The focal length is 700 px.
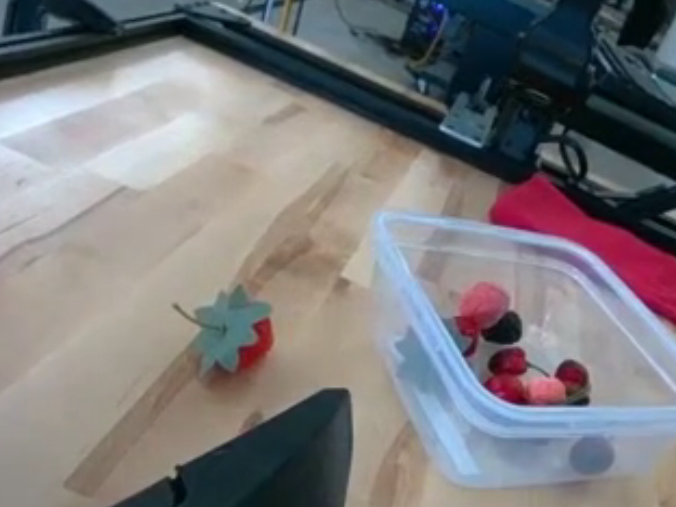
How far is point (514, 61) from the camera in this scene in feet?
2.295

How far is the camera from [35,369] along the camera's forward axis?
0.325 metres

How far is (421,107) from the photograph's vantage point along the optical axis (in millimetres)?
812

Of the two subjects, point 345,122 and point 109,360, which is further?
point 345,122

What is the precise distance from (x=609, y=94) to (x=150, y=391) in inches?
34.96

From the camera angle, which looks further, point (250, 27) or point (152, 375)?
point (250, 27)

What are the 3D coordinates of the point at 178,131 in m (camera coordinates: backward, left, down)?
(-0.578, 0.117, -0.092)

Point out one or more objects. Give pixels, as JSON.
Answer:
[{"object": "clear square tupperware", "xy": [531, 369]}]

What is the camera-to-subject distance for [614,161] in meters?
0.932

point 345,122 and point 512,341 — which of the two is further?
point 345,122

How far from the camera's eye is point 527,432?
28.6 cm

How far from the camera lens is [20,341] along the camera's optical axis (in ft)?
1.103

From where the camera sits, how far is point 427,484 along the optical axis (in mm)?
325

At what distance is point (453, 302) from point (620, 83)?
0.703m

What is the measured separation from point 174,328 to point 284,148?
280 millimetres

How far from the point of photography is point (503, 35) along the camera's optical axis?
1.019 m

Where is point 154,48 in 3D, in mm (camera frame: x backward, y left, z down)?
(-725, 167, -193)

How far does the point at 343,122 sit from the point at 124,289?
386 millimetres
